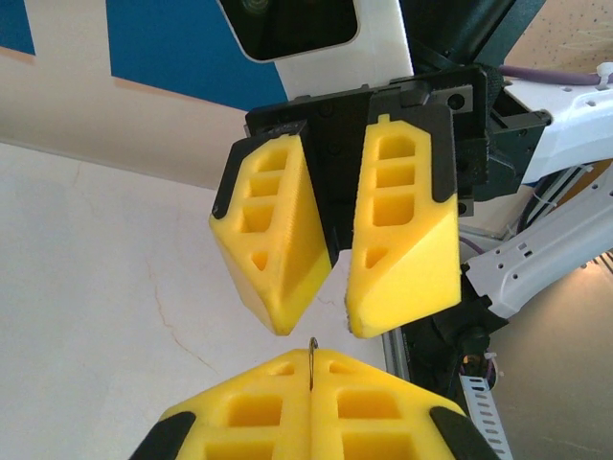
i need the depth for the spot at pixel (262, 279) Estimated at 0.096 m.
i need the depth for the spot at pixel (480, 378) Estimated at 0.522 m.
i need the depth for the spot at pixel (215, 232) Estimated at 0.113 m.
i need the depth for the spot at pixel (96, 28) Estimated at 0.546 m.
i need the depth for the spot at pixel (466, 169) Estimated at 0.144 m.
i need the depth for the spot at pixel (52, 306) Estimated at 0.435 m.
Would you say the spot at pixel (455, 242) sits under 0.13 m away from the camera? Yes
